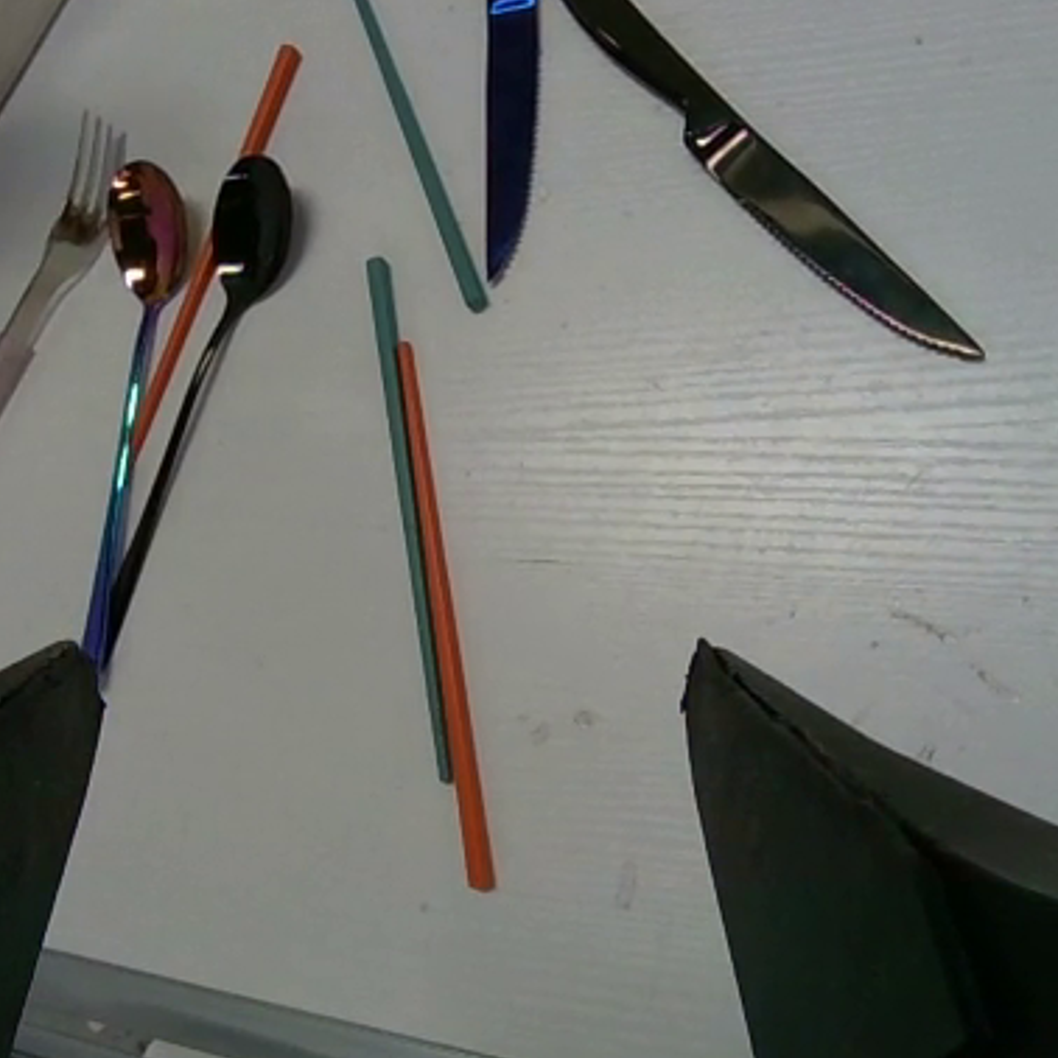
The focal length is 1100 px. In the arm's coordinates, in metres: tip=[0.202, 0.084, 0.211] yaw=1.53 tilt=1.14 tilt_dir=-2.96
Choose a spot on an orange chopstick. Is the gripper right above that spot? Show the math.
Orange chopstick: pixel (477, 849)
Spot straight below the gripper: (697, 728)
Error right in the picture ≈ -0.071 m
Error up in the picture ≈ -0.037 m
Picture right, in the arm's axes = (cos(yaw), sin(yaw)) = (cos(1.53), sin(1.53)) = (0.041, 0.999)
Picture up, in the arm's axes = (-sin(yaw), cos(yaw)) = (-0.999, 0.041)
Move = error right * picture right + error up * picture up = -0.071 * (0.041, 0.999) + (-0.037) * (-0.999, 0.041) = (0.034, -0.072) m
New position = tip + move = (0.202, 0.084) + (0.034, -0.072) = (0.236, 0.012) m
Distance to move = sqrt(0.034^2 + (-0.072)^2) = 0.080 m
Lined up (within 0.02 m)? 0.080 >= 0.02, so no
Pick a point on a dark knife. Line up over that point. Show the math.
Dark knife: pixel (737, 158)
Spot straight below the gripper: (697, 728)
Error right in the picture ≈ 0.022 m
Error up in the picture ≈ 0.177 m
Picture right, in the arm's axes = (cos(yaw), sin(yaw)) = (cos(1.53), sin(1.53)) = (0.041, 0.999)
Picture up, in the arm's axes = (-sin(yaw), cos(yaw)) = (-0.999, 0.041)
Move = error right * picture right + error up * picture up = 0.022 * (0.041, 0.999) + 0.177 * (-0.999, 0.041) = (-0.176, 0.029) m
New position = tip + move = (0.202, 0.084) + (-0.176, 0.029) = (0.026, 0.113) m
Distance to move = sqrt((-0.176)^2 + 0.029^2) = 0.178 m
Lined up already (within 0.02 m)? 0.178 >= 0.02, so no
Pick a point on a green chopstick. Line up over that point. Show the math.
Green chopstick: pixel (466, 270)
Spot straight below the gripper: (697, 728)
Error right in the picture ≈ -0.073 m
Error up in the picture ≈ 0.158 m
Picture right, in the arm's axes = (cos(yaw), sin(yaw)) = (cos(1.53), sin(1.53)) = (0.041, 0.999)
Picture up, in the arm's axes = (-sin(yaw), cos(yaw)) = (-0.999, 0.041)
Move = error right * picture right + error up * picture up = -0.073 * (0.041, 0.999) + 0.158 * (-0.999, 0.041) = (-0.161, -0.066) m
New position = tip + move = (0.202, 0.084) + (-0.161, -0.066) = (0.041, 0.018) m
Distance to move = sqrt((-0.161)^2 + (-0.066)^2) = 0.174 m
Lined up already (within 0.02 m)? 0.174 >= 0.02, so no
